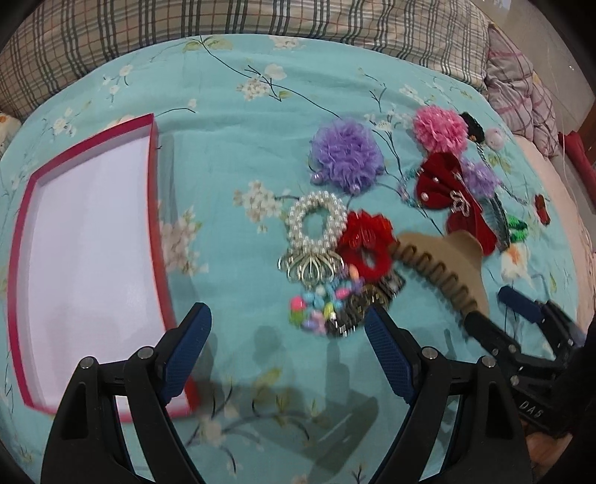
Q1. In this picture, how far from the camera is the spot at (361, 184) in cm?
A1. 21.5 centimetres

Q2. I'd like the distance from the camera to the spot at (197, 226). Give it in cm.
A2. 18.2 centimetres

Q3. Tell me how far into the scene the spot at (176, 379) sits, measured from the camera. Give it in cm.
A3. 7.0 centimetres

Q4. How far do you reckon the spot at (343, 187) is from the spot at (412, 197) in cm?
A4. 7.7 centimetres

